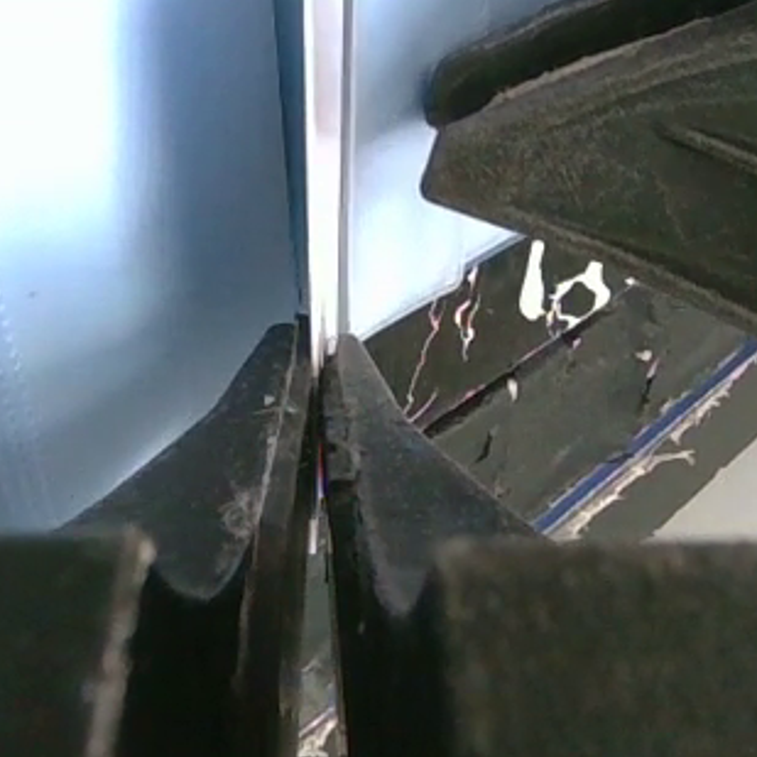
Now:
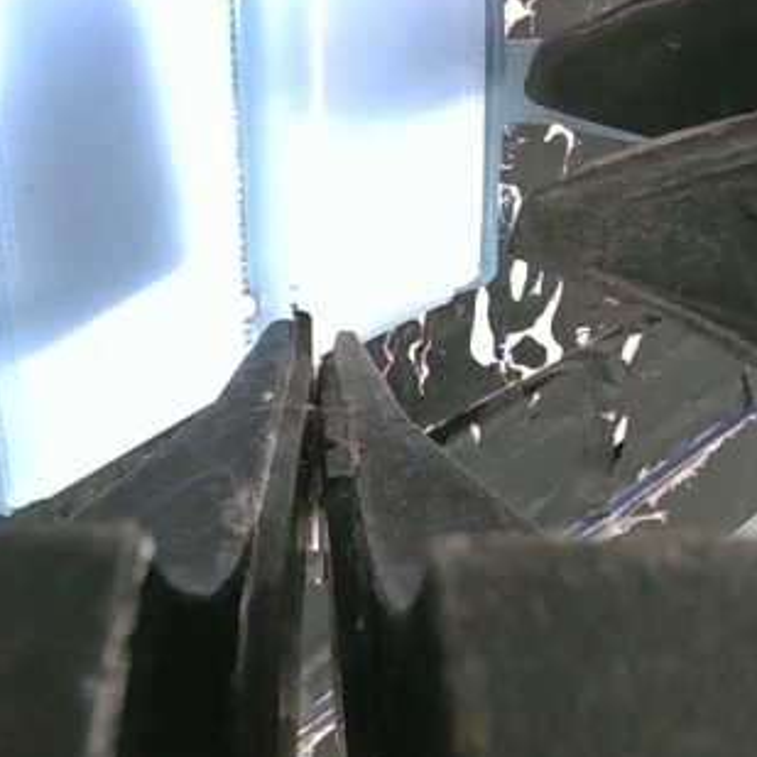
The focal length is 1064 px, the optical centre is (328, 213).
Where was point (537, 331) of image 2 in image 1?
[588, 277]
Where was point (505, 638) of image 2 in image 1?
on the gripper
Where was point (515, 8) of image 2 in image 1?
out of view
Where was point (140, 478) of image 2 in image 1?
on the gripper
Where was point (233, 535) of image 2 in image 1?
on the gripper
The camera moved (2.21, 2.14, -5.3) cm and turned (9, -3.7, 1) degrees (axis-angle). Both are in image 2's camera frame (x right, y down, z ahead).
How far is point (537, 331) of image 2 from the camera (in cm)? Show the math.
Match in image 1: (588, 277)
Lens distortion: small
With the camera's turn undone = (588, 277) rotated by (-9, 3.7, -1) degrees = (672, 445)
Shift in x = 672 - 537 = 135 px
Pixels from centre = 672 - 328 = 344 px
Depth = (focal length * move right - pixels from centre * move ahead) / shift = (1064 * 2.21 - 344 * (-5.3)) / 135 = (2351.44 - (-1823.2)) / 135 = 4174.64 / 135 = 30.9 cm
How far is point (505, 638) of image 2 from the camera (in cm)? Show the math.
Match in image 1: it moves with the camera, so can't triangulate
Depth by eye ~ 3.2 cm
